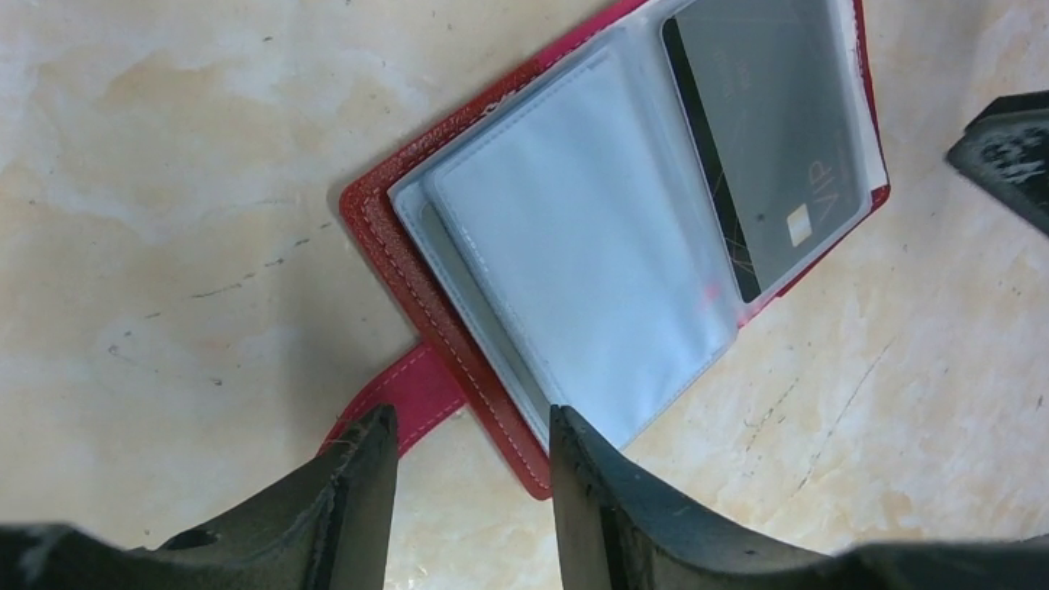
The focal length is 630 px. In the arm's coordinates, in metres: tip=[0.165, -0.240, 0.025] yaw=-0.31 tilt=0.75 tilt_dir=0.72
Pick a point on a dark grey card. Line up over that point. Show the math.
Dark grey card: at (775, 129)
Spot straight below the gripper: (447, 402)
Error right in the image ≈ 0.094 m
Error up in the image ≈ 0.069 m
Image right, in the arm's axes = (cos(yaw), sin(yaw)) = (cos(-0.31), sin(-0.31)) = (0.952, -0.305)
Image up, in the arm's axes = (-sin(yaw), cos(yaw)) = (0.305, 0.952)
Move = error right · image right + error up · image up = 0.094 · (0.952, -0.305) + 0.069 · (0.305, 0.952) = (0.111, 0.037) m
Goal = tip + move = (0.165, -0.240) + (0.111, 0.037) = (0.276, -0.203) m
Distance to move = √(0.111² + 0.037²) = 0.117 m
Already lined up (within 0.02 m)? 0.117 ≥ 0.02, so no
